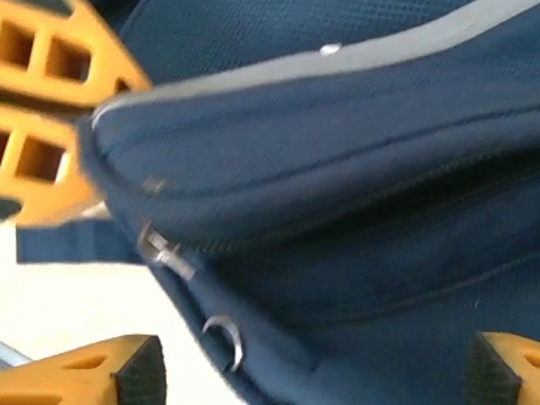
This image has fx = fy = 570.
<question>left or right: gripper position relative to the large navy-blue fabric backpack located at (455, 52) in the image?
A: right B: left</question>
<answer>B</answer>
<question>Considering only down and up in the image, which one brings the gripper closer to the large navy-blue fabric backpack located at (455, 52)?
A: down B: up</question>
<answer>B</answer>
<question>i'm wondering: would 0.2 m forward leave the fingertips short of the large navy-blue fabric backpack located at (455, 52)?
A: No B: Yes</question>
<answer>A</answer>
